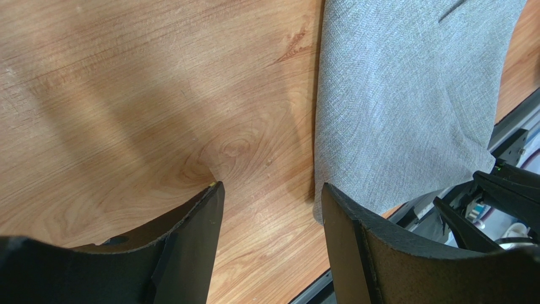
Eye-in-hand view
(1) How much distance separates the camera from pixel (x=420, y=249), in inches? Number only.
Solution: 2.5
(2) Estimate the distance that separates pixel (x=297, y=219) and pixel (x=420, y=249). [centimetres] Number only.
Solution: 14.5
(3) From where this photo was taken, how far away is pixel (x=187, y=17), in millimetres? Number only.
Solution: 115
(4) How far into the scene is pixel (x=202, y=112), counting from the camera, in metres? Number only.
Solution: 0.134
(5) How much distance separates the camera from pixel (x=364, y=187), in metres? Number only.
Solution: 0.198
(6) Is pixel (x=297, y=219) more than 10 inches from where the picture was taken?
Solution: Nope
